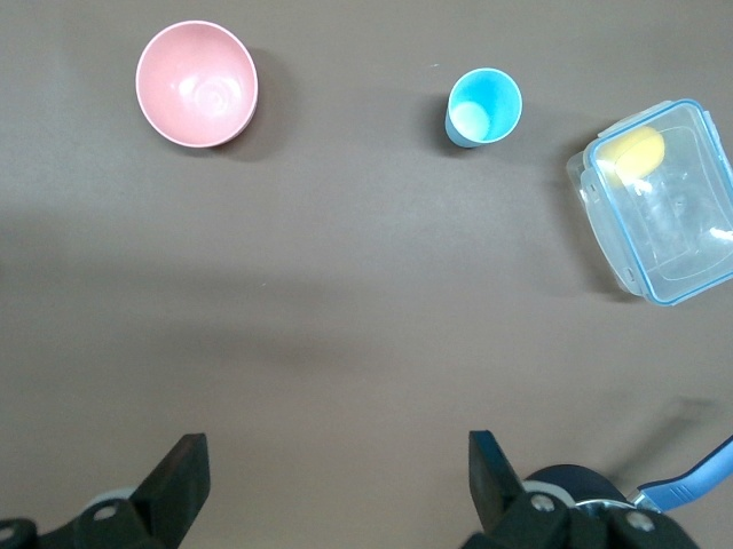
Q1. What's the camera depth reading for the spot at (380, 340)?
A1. around 56.9 centimetres

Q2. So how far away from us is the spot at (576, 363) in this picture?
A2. around 57.2 centimetres

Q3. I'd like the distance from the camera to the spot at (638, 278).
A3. around 49.0 centimetres

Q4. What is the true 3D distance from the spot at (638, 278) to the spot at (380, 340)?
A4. around 30.6 centimetres

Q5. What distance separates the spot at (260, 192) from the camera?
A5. around 55.0 centimetres

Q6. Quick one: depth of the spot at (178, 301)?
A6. around 56.4 centimetres

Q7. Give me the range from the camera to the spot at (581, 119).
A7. around 54.0 centimetres

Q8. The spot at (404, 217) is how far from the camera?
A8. around 55.3 centimetres

